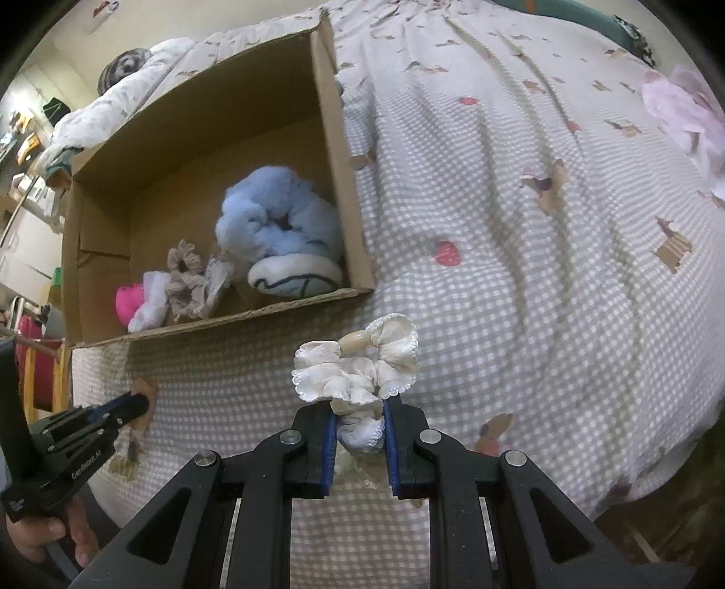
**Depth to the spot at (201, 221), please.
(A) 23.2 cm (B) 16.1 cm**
A

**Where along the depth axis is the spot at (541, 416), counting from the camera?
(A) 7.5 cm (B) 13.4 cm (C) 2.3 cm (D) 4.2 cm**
B

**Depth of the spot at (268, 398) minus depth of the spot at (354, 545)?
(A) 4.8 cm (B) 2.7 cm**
A

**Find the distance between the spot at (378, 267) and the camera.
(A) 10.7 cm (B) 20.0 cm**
B

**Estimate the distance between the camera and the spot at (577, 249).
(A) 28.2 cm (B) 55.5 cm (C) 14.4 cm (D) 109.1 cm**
C

